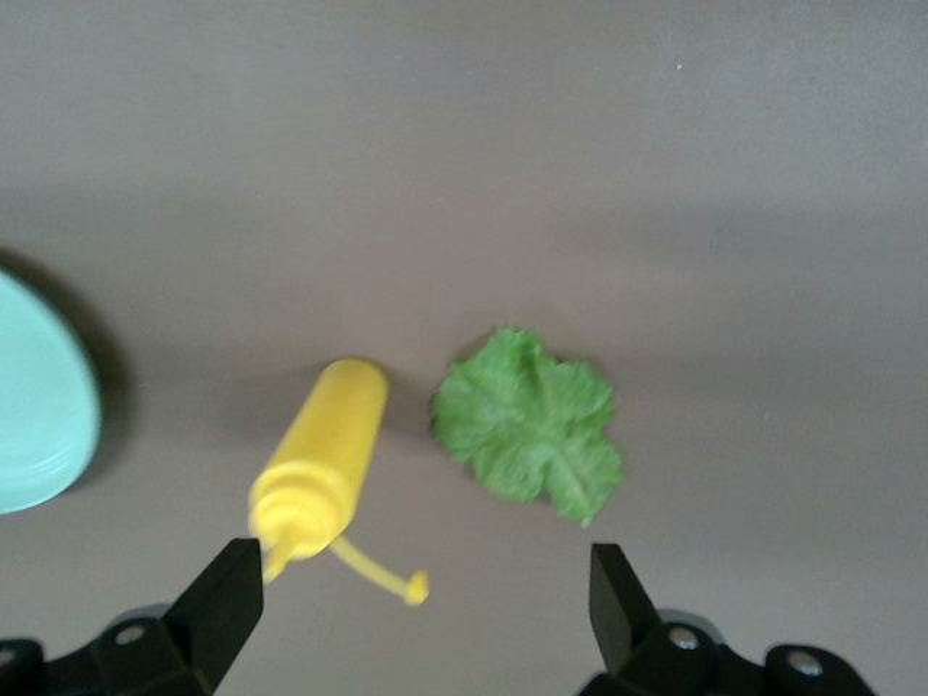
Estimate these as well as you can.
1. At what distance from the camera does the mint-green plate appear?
383 mm.
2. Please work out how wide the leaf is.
148 mm.
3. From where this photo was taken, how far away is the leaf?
391 mm.
